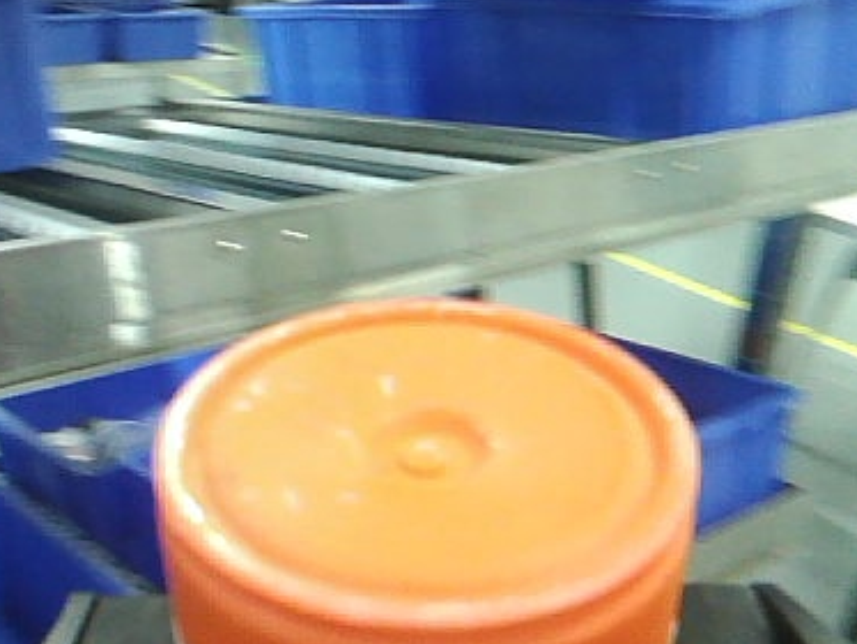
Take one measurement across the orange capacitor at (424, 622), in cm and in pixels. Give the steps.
Actual size: about 3.9 cm
Edges: (173, 622), (676, 622)
Apparent size = 676 - 173 = 503 px
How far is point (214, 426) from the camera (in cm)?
9.4
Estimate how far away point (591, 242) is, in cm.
111.8
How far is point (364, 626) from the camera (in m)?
0.077
